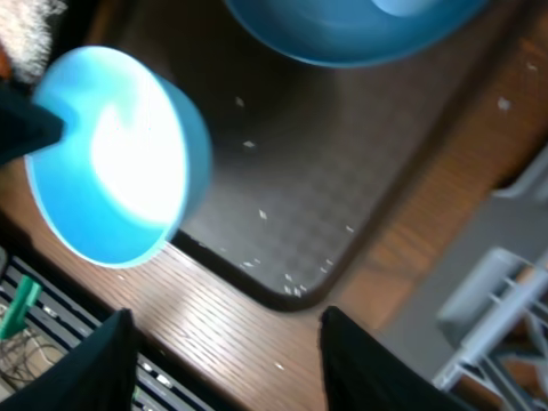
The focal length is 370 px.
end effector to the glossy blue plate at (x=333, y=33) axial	9.8 inches
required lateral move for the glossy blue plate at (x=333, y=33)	right
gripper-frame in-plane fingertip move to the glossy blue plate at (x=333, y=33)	3.5 inches right and 2.9 inches up
